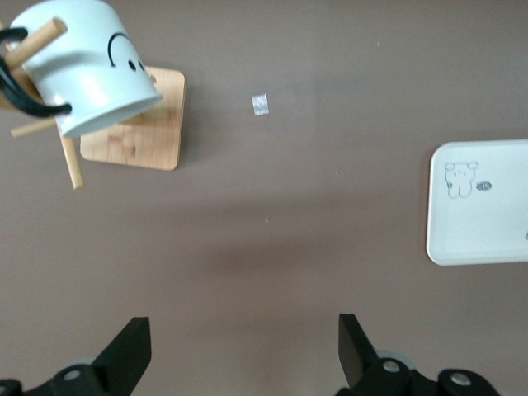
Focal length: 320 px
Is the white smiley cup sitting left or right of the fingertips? left
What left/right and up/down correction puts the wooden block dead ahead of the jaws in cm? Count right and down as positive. -19.1, -13.1
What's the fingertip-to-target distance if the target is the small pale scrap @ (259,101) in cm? 43.1
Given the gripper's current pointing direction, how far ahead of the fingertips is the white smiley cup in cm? 9.9
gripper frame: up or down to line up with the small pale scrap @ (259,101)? up
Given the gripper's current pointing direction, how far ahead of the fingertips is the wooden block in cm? 37.6
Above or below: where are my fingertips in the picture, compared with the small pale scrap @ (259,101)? below
